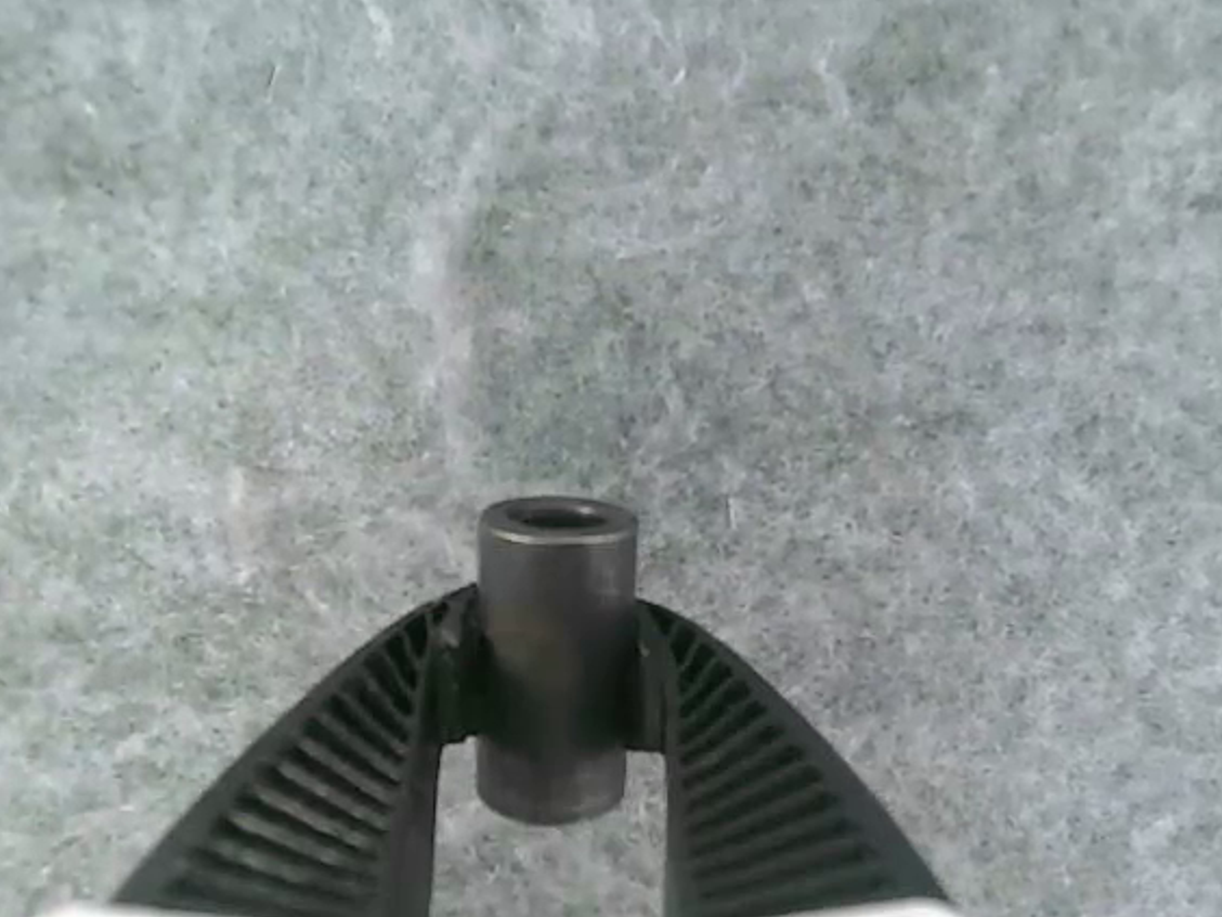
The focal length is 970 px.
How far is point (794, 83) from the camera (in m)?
0.155
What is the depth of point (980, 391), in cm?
15.8
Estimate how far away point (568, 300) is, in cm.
15.5
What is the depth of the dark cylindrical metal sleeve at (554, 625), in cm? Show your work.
True size ≈ 4.2 cm
Opposite edges: (553, 497), (556, 824)
Apparent size = √((556 - 553)² + (824 - 497)²) = 327 px
Depth = focal length · true size / apparent size = 970 · 4.2 / 327 = 12.5 cm
